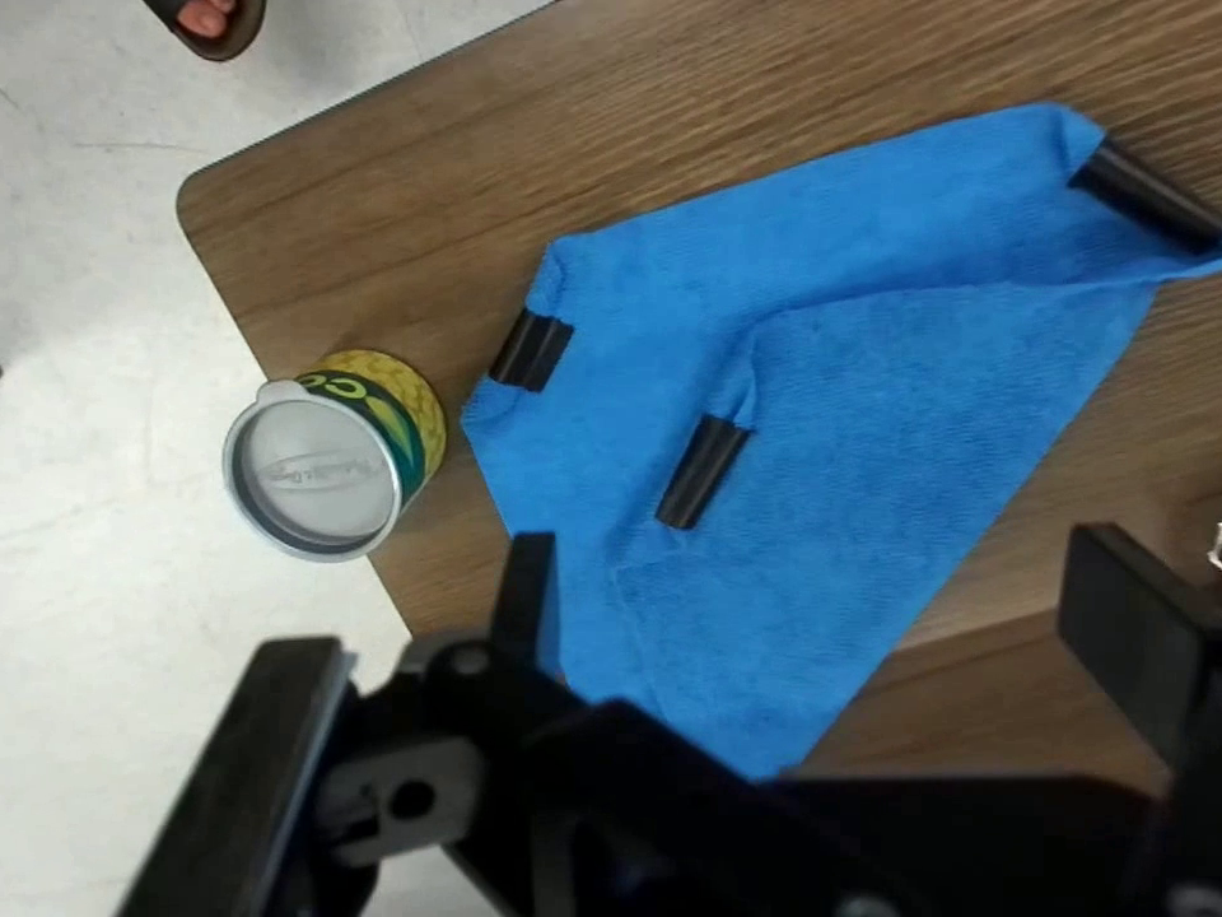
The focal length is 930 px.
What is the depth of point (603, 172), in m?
0.329
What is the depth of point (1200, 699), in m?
0.124
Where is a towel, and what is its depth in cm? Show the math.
Pixel: (880, 303)
Edges: (640, 216), (985, 527)
Size in pixels = sqrt((985 - 640)^2 + (527 - 216)^2) = 464 px
Real size: about 17.3 cm
Depth = focal length * real size / size in pixels = 930 * 17.3 / 464 = 34.7 cm
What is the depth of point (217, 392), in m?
1.121
